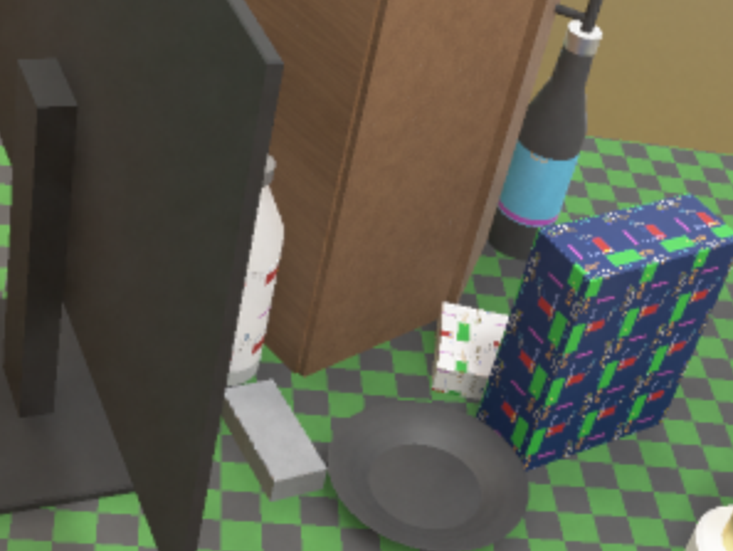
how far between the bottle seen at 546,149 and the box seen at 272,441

15.3 inches

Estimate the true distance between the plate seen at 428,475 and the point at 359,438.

2.4 inches

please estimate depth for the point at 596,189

59.1 inches

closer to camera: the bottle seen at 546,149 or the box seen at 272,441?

the box

